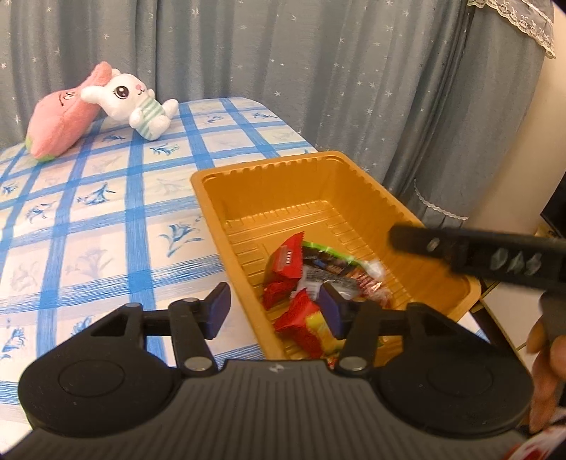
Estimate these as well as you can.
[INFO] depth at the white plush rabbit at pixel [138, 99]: 39.0 centimetres
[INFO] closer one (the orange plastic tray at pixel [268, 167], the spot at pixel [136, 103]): The orange plastic tray at pixel [268, 167]
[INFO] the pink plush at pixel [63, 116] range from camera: 33.8 centimetres
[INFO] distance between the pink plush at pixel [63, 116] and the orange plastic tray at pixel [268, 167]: 40.3 centimetres
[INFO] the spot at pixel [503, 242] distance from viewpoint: 8.6 centimetres
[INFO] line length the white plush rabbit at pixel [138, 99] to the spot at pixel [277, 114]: 51.3 centimetres
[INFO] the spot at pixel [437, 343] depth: 6.1 centimetres
